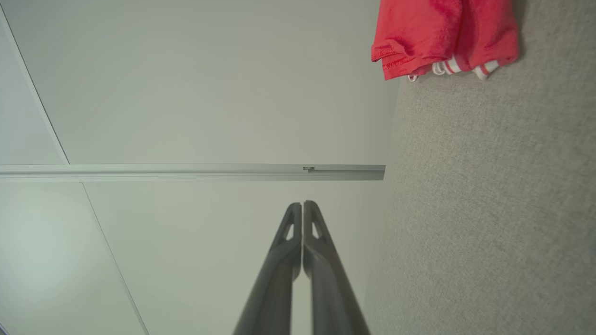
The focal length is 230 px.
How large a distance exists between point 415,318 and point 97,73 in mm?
880

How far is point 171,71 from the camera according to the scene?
2.054 feet

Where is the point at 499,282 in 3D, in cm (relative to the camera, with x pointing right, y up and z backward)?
(13.5, -7.6, -14.7)

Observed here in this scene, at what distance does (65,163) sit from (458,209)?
1.014 meters

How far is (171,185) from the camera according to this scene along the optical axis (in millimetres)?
740

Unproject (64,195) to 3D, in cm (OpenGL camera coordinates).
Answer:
(-78.4, -9.3, -76.0)

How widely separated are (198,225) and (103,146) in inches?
14.48

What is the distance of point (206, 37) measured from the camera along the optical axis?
59.7 centimetres

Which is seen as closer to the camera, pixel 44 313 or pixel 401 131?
pixel 401 131

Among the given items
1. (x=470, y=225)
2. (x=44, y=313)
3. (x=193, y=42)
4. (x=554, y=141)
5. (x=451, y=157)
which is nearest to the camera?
(x=554, y=141)

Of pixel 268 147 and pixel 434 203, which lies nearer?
pixel 434 203

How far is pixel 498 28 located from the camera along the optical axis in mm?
151

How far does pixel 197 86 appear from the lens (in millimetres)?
638

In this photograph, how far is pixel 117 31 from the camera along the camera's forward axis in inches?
23.49

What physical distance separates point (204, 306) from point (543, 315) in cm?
109.4

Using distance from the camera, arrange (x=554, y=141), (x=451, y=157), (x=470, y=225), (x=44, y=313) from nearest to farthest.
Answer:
(x=554, y=141), (x=470, y=225), (x=451, y=157), (x=44, y=313)

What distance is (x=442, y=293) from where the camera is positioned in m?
0.208

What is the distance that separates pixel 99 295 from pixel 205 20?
1119mm

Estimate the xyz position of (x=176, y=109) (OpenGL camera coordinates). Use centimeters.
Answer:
(-33.4, 16.0, -65.9)

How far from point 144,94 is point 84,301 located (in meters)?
0.951

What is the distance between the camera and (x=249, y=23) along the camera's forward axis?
585 millimetres

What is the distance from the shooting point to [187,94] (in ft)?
2.115

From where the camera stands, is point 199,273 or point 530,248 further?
point 199,273
